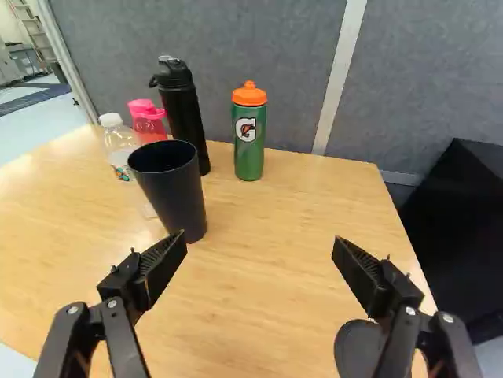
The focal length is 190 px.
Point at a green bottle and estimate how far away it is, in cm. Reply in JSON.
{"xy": [248, 98], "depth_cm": 36.1}
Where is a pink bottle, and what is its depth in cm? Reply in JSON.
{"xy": [147, 116], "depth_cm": 40.3}
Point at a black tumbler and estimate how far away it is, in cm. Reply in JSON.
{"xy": [171, 198], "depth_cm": 26.1}
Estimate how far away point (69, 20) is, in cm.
51.9
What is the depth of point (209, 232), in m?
0.367
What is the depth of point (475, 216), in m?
0.395
